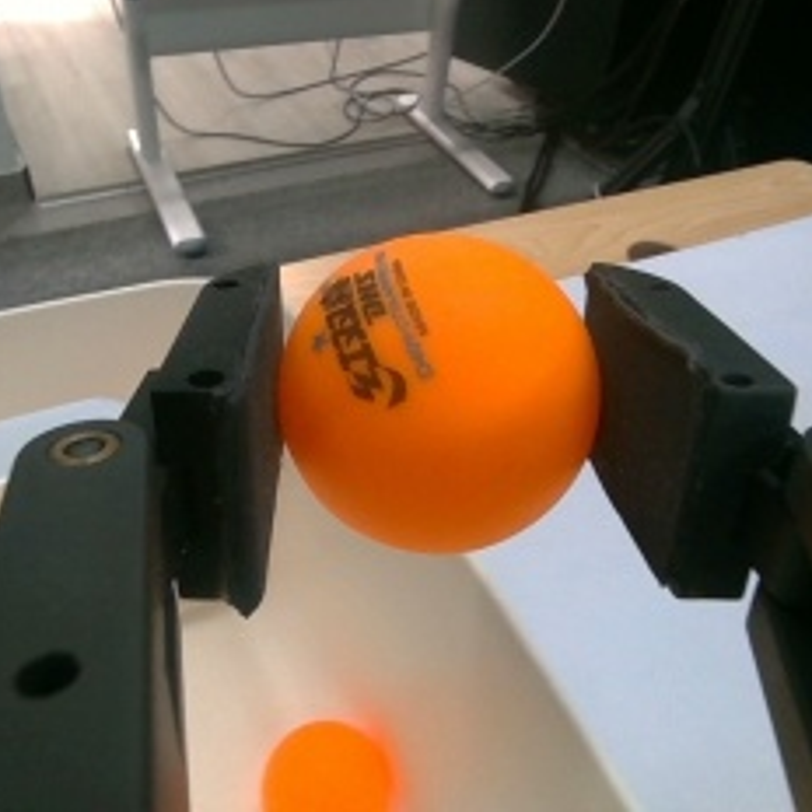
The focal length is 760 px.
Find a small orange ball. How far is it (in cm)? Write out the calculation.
Pixel: (330, 775)
Endpoints: (267, 766), (390, 766)
Apparent size = 390 − 267 = 123 px
Real size ≈ 3.9 cm
Distance from the camera = focal length × real size / apparent size = 760 × 3.9 / 123 = 24.1 cm
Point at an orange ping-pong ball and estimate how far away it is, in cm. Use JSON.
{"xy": [439, 386], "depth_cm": 9.3}
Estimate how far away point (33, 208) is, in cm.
168.8
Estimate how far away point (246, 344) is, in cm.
9.0
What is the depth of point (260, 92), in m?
2.237
